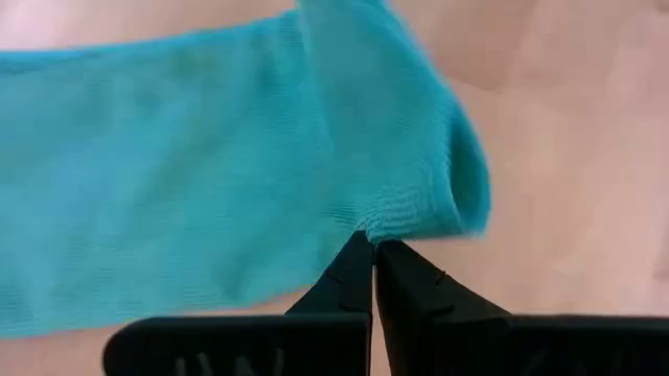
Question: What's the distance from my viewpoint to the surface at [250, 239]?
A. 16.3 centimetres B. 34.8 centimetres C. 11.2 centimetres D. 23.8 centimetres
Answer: A

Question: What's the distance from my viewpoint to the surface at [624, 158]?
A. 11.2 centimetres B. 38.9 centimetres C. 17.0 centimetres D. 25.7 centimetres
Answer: C

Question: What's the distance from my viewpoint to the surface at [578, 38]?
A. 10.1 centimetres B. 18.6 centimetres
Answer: B

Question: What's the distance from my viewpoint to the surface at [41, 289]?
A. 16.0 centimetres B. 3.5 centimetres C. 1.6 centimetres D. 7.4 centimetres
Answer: A

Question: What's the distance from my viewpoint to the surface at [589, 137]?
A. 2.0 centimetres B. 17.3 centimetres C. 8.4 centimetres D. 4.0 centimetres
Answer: B

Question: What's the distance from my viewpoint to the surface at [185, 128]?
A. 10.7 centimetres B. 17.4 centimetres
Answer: B

